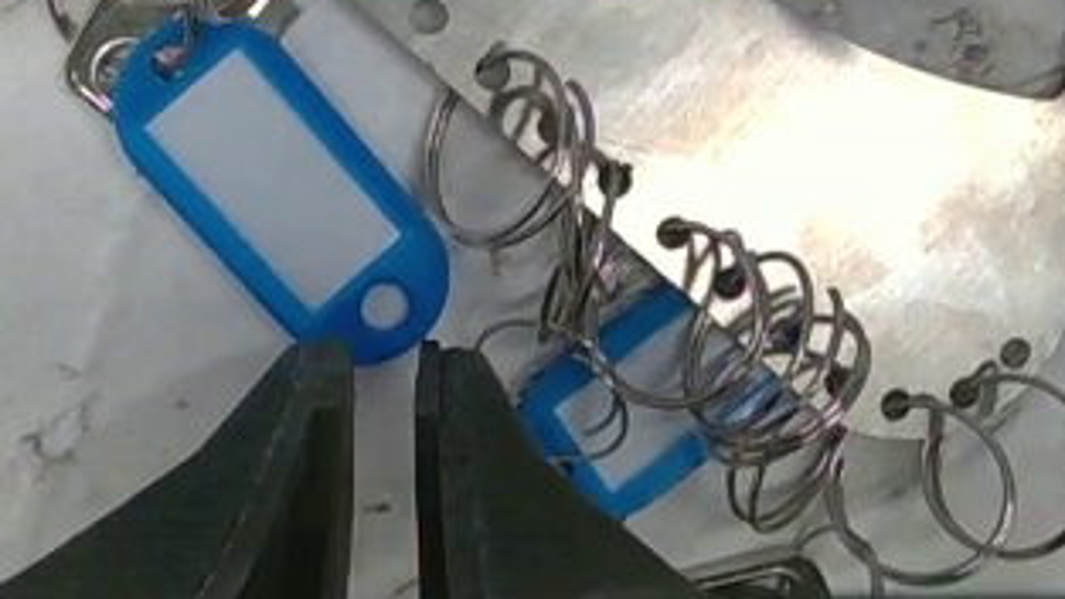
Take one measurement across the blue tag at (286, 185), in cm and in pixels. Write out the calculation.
True span ≈ 2.1 cm
Edges: (215, 250), (349, 129)
Span in the image = √((349 - 215)² + (250 - 129)²) = 181 px
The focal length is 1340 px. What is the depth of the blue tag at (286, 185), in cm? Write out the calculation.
Depth = focal length · true span / span in the image = 1340 · 2.1 / 181 = 15.5 cm
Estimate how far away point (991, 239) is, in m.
0.17
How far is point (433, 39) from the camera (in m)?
0.16
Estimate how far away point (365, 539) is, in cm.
17.1
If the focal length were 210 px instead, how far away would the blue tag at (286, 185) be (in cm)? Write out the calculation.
Depth = focal length · true span / span in the image = 210 · 2.1 / 181 = 2.4 cm
